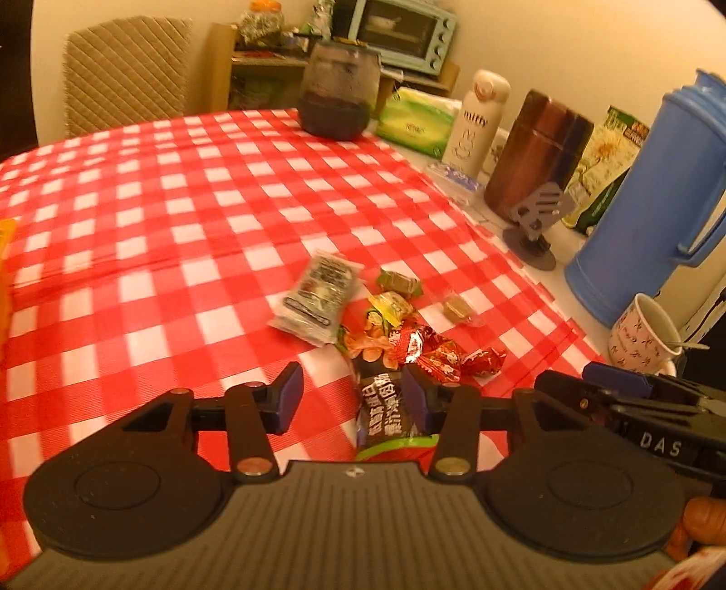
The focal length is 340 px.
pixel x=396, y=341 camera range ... 22.6 centimetres
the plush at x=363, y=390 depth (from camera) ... No plush in view
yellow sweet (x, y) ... x=390, y=309
